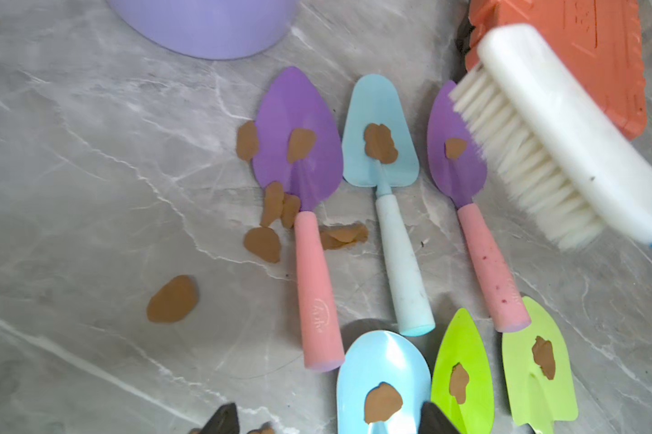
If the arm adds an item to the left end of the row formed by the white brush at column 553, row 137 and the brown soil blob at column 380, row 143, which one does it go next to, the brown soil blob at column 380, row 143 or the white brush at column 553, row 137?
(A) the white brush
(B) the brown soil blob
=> (B) the brown soil blob
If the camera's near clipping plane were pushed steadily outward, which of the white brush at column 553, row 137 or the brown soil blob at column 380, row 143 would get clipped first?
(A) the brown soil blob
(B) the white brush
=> (B) the white brush
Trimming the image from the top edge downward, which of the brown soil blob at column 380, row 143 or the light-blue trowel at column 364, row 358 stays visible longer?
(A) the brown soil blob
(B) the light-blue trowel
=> (B) the light-blue trowel
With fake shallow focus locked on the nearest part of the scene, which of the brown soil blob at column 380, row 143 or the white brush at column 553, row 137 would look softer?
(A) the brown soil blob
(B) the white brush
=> (A) the brown soil blob
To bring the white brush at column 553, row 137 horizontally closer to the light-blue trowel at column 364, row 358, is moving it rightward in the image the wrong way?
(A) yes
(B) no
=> (A) yes
